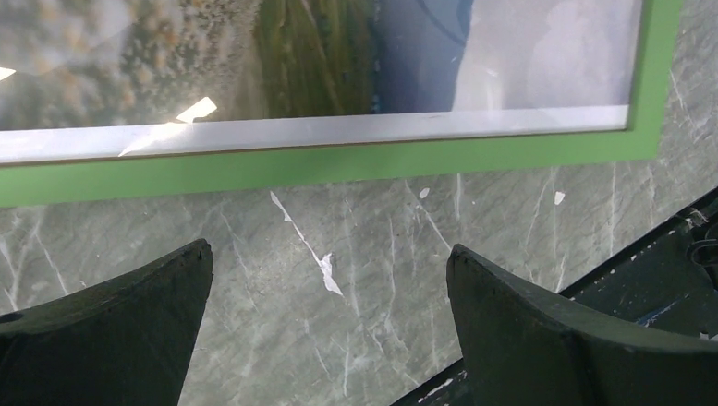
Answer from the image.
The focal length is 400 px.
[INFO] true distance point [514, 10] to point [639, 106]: 11.5 cm.
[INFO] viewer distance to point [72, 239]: 22.6 cm.
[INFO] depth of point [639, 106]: 27.6 cm.
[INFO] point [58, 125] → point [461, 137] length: 22.9 cm.
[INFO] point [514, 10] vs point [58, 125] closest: Point [58, 125].
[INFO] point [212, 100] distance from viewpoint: 21.8 cm.
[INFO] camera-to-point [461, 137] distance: 25.3 cm.
